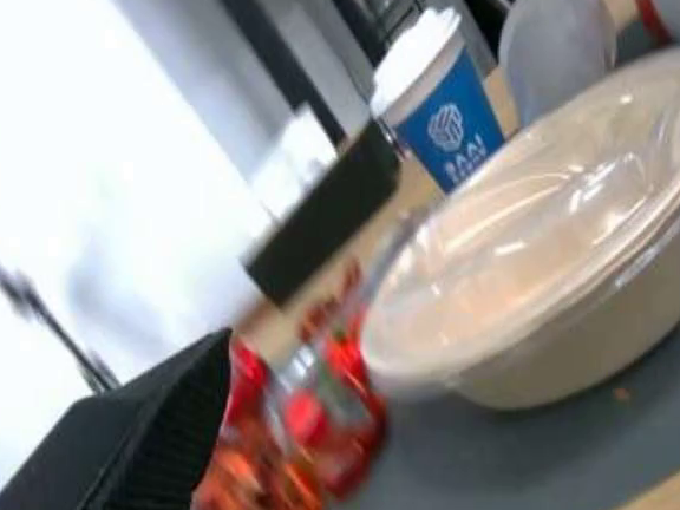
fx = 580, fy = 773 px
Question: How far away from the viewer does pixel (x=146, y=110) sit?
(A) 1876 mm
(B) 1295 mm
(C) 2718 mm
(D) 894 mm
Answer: (D) 894 mm

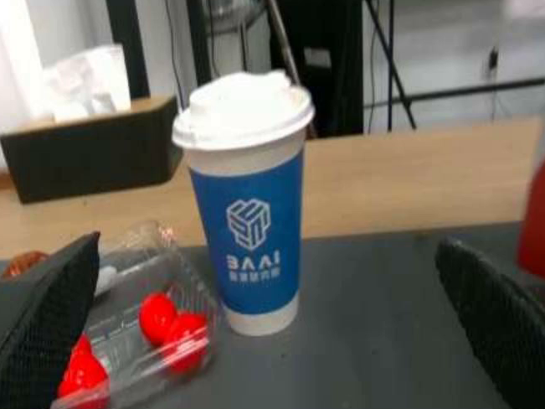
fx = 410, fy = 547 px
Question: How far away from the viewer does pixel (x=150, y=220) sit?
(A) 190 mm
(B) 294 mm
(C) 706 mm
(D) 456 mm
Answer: (D) 456 mm

